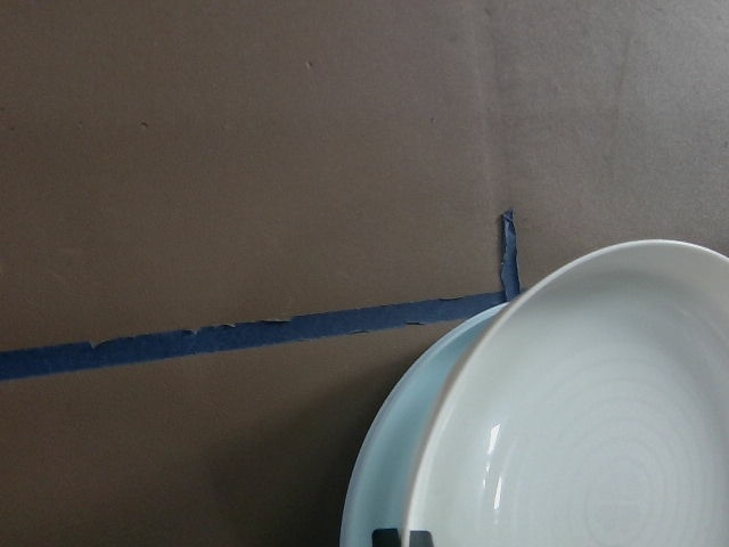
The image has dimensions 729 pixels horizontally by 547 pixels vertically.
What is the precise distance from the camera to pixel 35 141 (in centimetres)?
18.3

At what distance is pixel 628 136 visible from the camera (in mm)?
247

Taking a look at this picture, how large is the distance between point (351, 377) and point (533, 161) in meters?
0.122

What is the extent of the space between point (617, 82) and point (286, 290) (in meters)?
0.180

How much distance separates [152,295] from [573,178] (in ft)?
0.597

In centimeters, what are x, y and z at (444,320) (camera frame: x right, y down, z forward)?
(3.3, 1.5, 21.7)

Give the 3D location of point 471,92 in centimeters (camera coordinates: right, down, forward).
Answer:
(4.5, -8.1, 22.7)

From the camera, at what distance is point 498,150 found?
229mm

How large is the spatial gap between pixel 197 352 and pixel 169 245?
40mm

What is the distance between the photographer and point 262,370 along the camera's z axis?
0.647 feet

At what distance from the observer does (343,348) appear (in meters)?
0.206

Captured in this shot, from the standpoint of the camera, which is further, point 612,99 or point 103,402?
point 612,99

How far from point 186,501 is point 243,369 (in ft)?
0.162

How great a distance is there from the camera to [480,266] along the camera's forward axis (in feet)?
0.734

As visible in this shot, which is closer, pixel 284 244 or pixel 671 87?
pixel 284 244

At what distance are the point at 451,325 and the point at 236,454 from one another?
0.096 m

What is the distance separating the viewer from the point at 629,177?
0.807 ft

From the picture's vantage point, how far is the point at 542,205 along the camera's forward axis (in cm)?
23.3

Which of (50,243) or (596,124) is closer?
(50,243)

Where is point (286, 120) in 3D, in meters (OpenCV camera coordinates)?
(-0.030, -0.063, 0.206)

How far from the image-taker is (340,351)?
0.205 meters
